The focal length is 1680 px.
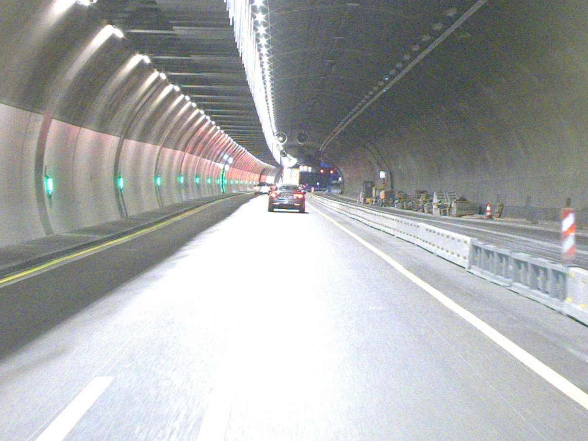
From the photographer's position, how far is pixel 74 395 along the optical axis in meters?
11.7

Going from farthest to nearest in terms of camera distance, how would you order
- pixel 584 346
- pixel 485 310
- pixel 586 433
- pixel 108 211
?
pixel 108 211
pixel 485 310
pixel 584 346
pixel 586 433

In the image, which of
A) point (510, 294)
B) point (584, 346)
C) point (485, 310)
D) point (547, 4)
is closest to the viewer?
point (584, 346)

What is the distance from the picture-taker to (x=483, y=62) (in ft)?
221

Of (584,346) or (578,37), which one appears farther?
(578,37)

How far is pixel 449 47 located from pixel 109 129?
20.9 meters

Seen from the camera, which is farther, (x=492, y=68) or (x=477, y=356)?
(x=492, y=68)

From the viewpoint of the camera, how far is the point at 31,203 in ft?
125

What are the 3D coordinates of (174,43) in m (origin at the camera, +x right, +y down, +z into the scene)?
(-3.41, -5.00, 47.66)

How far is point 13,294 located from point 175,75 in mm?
39809

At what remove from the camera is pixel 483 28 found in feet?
195

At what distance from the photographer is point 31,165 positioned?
38.7 meters

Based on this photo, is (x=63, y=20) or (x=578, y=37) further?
(x=578, y=37)

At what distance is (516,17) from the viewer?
53.8m

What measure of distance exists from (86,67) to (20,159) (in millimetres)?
5251

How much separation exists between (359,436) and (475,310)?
9.87 m

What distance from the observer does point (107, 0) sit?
36953 millimetres

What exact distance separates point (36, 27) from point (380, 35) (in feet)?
142

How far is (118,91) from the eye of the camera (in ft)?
167

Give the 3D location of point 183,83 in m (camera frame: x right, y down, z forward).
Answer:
(-4.40, -5.41, 66.78)

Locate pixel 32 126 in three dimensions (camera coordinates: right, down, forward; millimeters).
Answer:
(-5950, -2121, 38087)

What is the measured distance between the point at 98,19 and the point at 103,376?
25.9m

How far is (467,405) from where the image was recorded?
449 inches
